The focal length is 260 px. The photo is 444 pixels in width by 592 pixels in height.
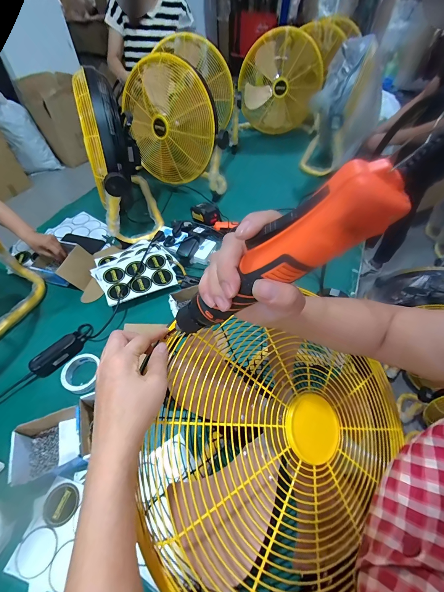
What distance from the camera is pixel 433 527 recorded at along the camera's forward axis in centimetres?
20.9

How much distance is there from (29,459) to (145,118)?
1144 mm

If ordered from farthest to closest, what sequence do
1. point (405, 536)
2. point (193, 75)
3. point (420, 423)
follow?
point (420, 423), point (193, 75), point (405, 536)

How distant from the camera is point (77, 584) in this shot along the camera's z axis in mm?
178

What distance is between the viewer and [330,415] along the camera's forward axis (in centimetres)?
35.0

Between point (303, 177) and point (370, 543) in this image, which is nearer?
point (370, 543)

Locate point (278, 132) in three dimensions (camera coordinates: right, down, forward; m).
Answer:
(0.329, -0.947, 1.484)

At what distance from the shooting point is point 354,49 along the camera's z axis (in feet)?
3.117

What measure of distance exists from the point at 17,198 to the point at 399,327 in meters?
2.707

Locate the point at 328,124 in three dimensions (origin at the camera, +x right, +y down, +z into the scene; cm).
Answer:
(44.9, -72.3, 107.6)

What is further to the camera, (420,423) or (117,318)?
(420,423)

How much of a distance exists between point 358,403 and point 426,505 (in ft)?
0.548

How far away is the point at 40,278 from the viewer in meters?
0.841

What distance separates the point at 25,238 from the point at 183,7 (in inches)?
54.30

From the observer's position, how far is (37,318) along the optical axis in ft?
2.538

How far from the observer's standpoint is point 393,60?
164.5 centimetres

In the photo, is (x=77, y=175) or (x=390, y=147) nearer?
(x=390, y=147)

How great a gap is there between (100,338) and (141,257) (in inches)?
11.92

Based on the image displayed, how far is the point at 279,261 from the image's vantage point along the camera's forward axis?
18.8cm

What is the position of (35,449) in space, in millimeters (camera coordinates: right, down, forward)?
(-407, 334, 557)

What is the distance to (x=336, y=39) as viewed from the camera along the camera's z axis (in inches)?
53.44

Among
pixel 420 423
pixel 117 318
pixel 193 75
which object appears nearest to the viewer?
pixel 117 318

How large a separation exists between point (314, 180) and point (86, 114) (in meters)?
0.935
